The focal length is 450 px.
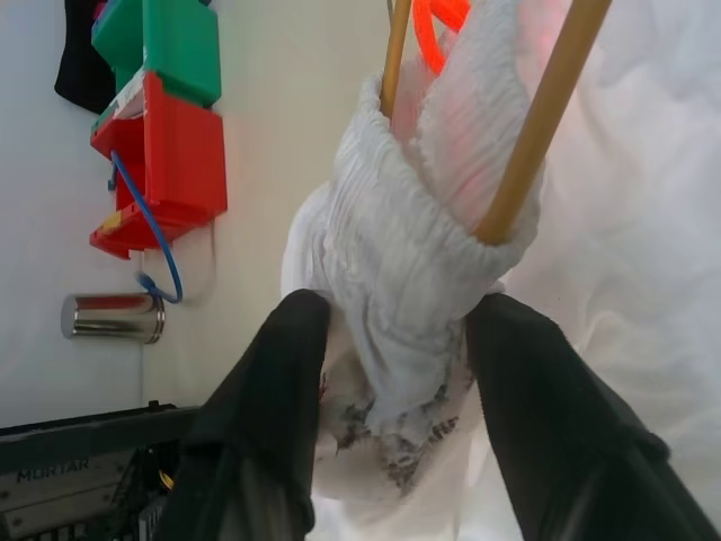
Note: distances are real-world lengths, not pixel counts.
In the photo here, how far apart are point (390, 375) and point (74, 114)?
583 mm

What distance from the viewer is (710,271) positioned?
0.153m

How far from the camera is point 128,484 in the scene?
0.349 meters

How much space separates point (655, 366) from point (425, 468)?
103mm

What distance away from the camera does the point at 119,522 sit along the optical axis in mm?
340

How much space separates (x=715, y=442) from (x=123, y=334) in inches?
19.45

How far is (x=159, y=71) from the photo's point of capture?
0.393 m

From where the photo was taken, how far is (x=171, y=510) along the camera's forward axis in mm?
63

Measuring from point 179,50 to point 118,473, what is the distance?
37.6cm

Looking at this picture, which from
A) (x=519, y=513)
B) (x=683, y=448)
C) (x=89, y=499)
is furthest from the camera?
(x=89, y=499)

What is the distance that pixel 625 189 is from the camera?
0.172 metres

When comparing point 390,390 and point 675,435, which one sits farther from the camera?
point 675,435

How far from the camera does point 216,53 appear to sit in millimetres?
451

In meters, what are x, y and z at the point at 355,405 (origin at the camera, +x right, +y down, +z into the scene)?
(-0.001, 0.030, 0.100)

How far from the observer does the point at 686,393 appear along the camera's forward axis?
0.153 meters

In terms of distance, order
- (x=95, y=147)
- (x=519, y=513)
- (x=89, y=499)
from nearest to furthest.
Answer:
(x=519, y=513)
(x=89, y=499)
(x=95, y=147)

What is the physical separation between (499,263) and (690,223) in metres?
0.132

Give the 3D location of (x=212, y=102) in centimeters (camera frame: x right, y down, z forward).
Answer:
(-15.0, -17.5, 45.0)

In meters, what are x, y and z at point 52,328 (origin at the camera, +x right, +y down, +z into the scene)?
(-0.320, 0.057, 0.458)

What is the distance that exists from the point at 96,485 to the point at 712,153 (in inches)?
16.55

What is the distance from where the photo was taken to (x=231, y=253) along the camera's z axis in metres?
0.407

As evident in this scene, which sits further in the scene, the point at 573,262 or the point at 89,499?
the point at 89,499

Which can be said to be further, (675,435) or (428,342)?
(675,435)
